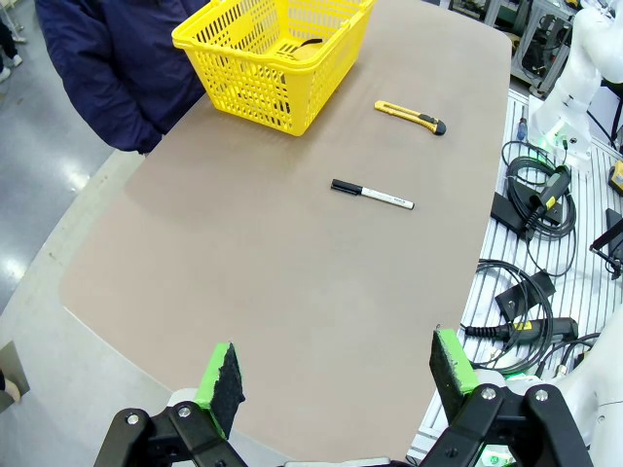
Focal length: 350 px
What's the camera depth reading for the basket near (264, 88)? Around 50.4 centimetres.
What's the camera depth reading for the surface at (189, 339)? Around 45.8 centimetres.
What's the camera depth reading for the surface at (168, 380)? Around 43.1 centimetres.
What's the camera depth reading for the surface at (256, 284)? Around 49.5 centimetres.
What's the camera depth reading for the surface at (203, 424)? Around 9.1 centimetres.
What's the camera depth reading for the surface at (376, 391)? Around 43.0 centimetres.
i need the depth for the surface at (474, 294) The surface at (474, 294) sits about 63.4 centimetres away.
